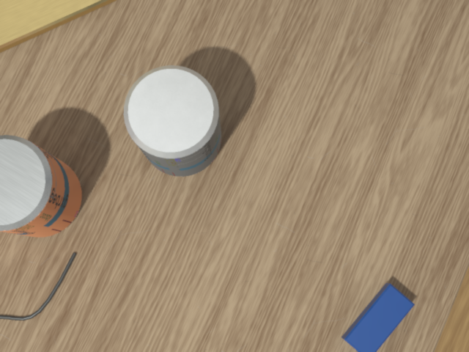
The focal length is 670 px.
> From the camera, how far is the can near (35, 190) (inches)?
20.1 inches
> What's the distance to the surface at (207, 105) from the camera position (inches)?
20.4 inches
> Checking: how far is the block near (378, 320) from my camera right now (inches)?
23.0 inches
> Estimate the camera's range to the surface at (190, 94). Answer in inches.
20.5 inches
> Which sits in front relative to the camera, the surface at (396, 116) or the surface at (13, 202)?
the surface at (13, 202)
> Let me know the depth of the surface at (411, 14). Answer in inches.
25.4 inches
